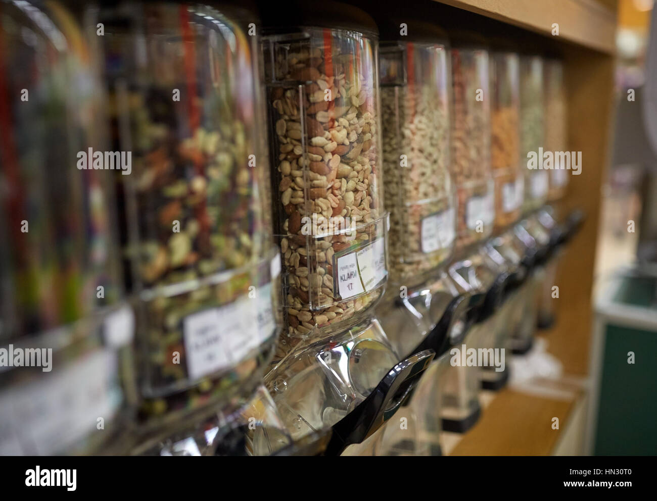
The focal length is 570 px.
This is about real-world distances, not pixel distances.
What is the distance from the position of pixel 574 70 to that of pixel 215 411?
1346mm

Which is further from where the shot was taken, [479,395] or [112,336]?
[479,395]

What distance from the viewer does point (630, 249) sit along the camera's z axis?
13.7 ft

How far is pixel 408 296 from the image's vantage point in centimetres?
70

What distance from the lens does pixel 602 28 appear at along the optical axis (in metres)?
1.19

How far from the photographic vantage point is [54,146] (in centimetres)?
28

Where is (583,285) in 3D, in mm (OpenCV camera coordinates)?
(651, 89, 1440)

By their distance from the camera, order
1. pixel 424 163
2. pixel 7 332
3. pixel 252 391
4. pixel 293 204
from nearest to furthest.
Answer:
1. pixel 7 332
2. pixel 252 391
3. pixel 293 204
4. pixel 424 163

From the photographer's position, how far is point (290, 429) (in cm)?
51

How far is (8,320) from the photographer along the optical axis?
27cm

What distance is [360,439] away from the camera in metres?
0.51

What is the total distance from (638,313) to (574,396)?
0.82 ft

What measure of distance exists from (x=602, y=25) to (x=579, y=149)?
326 millimetres

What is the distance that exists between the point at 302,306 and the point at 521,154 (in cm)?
68

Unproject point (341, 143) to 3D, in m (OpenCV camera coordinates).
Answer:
(0.01, -0.10, 0.51)

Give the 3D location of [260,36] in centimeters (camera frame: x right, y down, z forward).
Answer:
(-6, -18, 49)

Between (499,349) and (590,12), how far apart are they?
2.19 ft

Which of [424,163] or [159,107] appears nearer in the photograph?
[159,107]

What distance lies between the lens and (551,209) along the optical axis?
1.29 meters

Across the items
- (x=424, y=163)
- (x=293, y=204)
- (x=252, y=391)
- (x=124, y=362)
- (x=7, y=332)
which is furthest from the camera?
(x=424, y=163)

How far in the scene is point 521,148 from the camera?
1.04 meters

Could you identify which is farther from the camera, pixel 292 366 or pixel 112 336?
pixel 292 366

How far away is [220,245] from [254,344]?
7 centimetres
